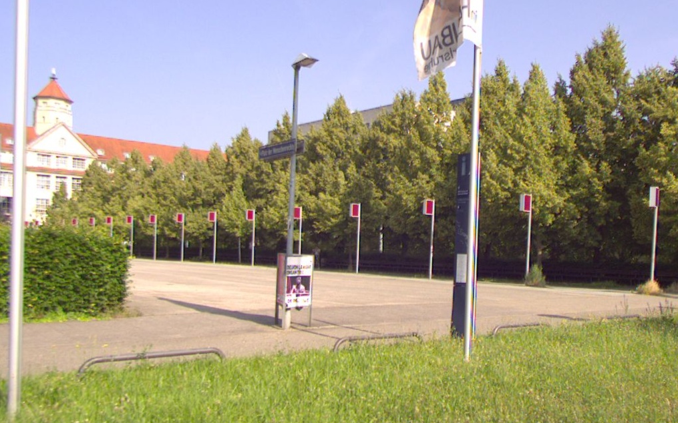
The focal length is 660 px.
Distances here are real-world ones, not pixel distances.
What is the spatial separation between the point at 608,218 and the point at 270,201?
25.8m

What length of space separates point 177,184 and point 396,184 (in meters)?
40.2

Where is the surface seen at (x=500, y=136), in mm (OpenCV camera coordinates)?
(7806, -3471, 31896)

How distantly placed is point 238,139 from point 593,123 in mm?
40279

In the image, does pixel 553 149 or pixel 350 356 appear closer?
pixel 350 356

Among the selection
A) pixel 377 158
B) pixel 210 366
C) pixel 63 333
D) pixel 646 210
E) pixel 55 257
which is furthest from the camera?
pixel 377 158

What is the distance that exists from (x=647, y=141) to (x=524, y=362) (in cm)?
2830

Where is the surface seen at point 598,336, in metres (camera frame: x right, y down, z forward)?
(3.84, 1.77, 9.49)

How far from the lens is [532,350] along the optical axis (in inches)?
335

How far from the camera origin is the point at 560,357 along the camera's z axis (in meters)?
7.84

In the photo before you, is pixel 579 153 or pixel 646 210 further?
pixel 579 153

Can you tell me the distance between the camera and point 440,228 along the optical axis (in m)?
35.9

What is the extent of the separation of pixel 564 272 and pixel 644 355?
28785 mm

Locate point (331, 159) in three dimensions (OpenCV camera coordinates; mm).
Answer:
(-541, -3943, 53327)

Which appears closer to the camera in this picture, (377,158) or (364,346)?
(364,346)

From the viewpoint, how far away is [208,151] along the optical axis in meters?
73.4

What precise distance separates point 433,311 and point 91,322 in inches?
287

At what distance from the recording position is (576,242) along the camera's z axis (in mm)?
37831

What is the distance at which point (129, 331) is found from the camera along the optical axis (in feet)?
34.3

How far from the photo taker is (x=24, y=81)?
5256 mm

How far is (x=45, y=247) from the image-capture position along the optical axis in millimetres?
11320

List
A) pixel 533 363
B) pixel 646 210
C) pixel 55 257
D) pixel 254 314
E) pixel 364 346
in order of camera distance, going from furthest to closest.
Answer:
pixel 646 210 > pixel 254 314 > pixel 55 257 > pixel 364 346 > pixel 533 363

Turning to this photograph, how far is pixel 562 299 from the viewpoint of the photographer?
63.0 ft
